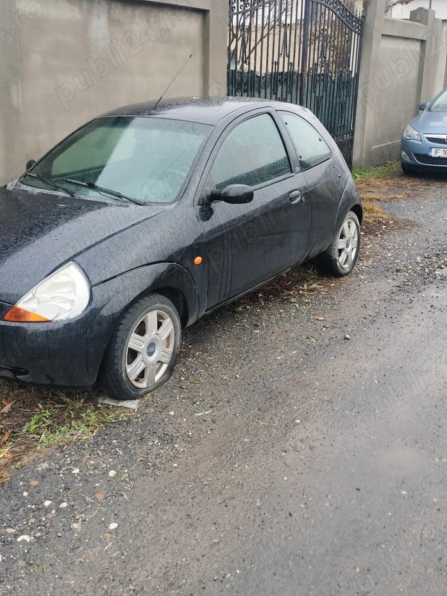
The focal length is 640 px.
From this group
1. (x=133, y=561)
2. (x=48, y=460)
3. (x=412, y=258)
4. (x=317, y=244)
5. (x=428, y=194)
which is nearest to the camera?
(x=133, y=561)

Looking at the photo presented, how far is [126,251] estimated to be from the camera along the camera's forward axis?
11.5ft

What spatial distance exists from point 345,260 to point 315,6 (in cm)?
529

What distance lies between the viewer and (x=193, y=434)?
11.4ft

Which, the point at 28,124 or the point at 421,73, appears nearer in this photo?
the point at 28,124

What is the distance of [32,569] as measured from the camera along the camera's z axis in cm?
255

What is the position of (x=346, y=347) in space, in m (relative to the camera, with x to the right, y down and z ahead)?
(0.87, 0.35, 4.61)

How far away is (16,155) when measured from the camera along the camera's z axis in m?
5.59

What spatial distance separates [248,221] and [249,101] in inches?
45.3

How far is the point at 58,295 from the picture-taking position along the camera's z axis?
3.27 m

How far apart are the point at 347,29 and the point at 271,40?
8.37 feet

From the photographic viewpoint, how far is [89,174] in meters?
4.24

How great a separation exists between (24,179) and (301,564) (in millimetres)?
3173

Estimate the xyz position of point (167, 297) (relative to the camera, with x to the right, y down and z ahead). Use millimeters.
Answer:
(-336, -5, 3842)

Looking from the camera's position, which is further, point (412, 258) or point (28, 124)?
point (412, 258)

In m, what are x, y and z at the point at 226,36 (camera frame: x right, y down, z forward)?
(0.04, -3.26, 7.76)

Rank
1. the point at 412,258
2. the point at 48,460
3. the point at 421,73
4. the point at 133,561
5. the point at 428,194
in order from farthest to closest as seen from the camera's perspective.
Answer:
1. the point at 421,73
2. the point at 428,194
3. the point at 412,258
4. the point at 48,460
5. the point at 133,561

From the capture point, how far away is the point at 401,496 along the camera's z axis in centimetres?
305

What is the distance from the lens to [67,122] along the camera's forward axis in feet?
19.9

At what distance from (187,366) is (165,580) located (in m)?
1.81

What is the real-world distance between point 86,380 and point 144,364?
1.36ft

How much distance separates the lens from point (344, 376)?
165 inches
